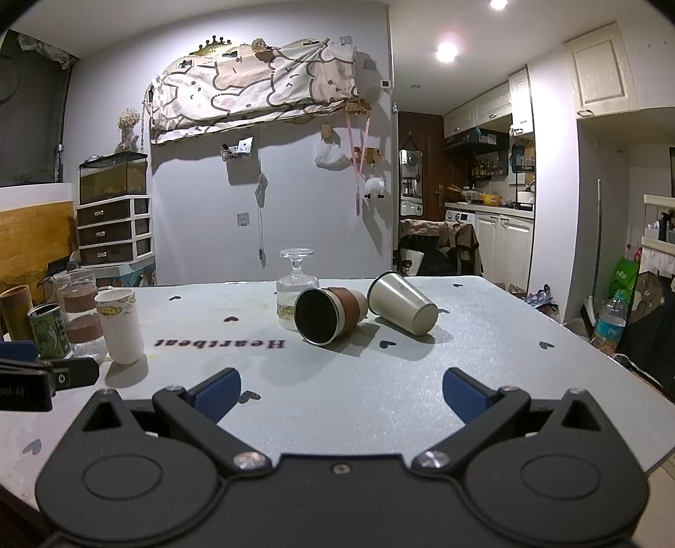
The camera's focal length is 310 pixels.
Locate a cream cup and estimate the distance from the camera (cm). x=403, y=308, 46.5 cm
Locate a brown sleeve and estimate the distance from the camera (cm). x=349, y=309, 45.0 cm
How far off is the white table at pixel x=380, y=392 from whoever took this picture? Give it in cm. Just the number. 33.4
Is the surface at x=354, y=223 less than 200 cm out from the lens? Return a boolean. true
